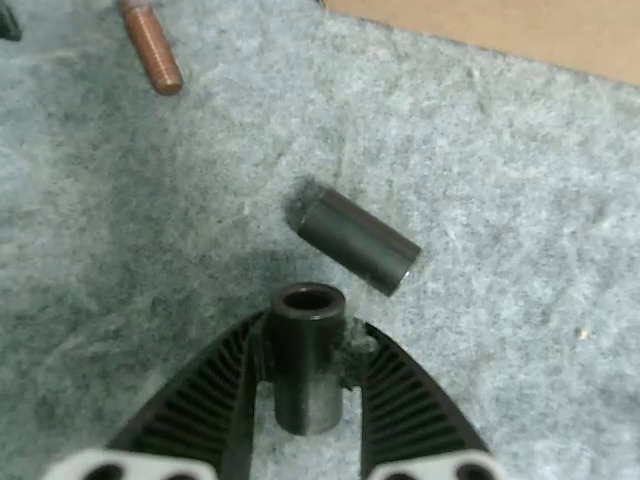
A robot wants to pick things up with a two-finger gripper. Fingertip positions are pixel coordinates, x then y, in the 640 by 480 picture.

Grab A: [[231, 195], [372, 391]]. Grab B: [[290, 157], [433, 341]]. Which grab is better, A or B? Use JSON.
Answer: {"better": "B", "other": "slips"}

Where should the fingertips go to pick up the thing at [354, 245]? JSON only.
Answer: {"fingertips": [[319, 300], [391, 194]]}

